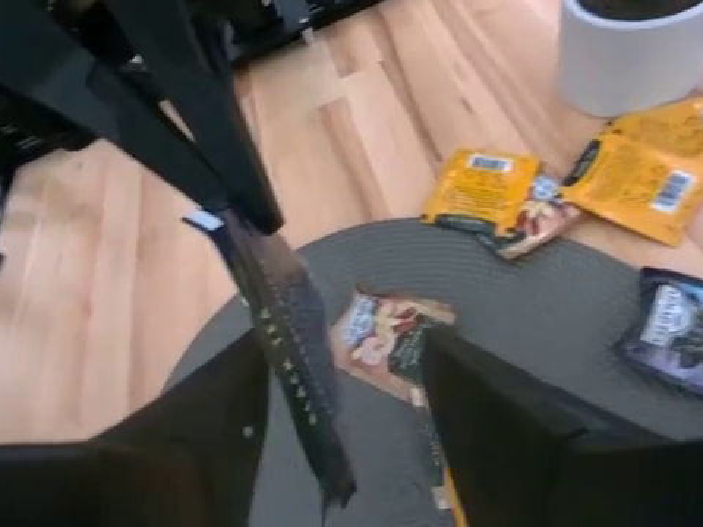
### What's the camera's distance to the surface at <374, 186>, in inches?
15.4

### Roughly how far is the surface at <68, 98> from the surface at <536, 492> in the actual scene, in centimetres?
11.6

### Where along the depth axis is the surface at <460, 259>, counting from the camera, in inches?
13.1

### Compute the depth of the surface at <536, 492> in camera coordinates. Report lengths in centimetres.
6.7

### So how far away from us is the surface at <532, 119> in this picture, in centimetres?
38.3

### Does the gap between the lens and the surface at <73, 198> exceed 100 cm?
No.

